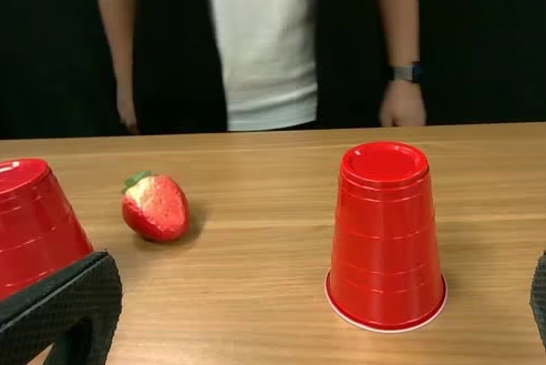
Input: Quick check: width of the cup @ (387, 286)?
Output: Roughly 7 cm.
